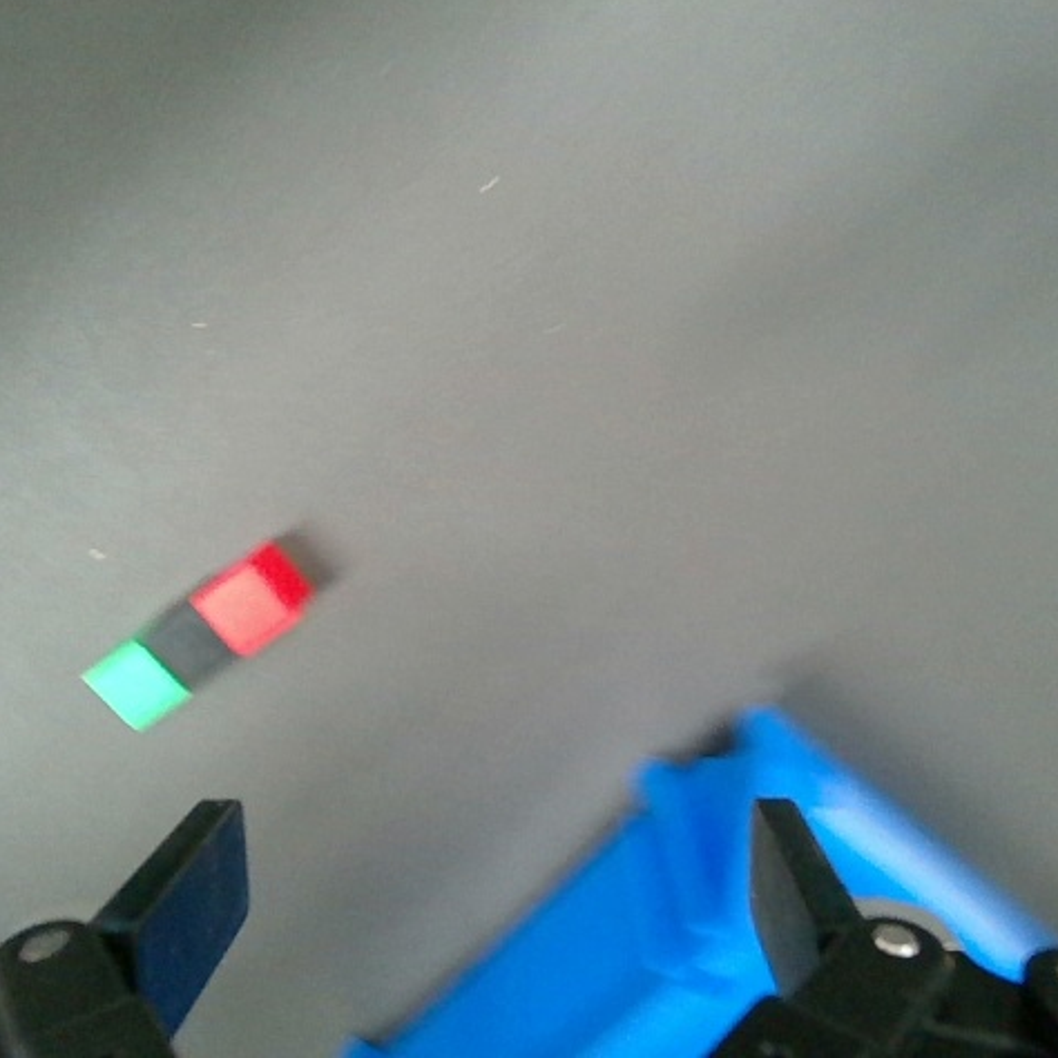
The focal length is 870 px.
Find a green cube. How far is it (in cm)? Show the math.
Position in the image: (132, 679)
Edges: (108, 657), (164, 713)
Size in pixels = √((164 - 108)² + (713 - 657)²) = 79 px
Real size ≈ 3.7 cm
Depth = focal length × real size / size in pixels = 870 × 3.7 / 79 = 40.7 cm
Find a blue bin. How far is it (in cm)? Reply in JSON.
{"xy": [637, 963], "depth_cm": 36.9}
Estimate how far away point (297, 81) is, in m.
0.37
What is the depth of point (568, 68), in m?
0.38
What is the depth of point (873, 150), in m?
0.40
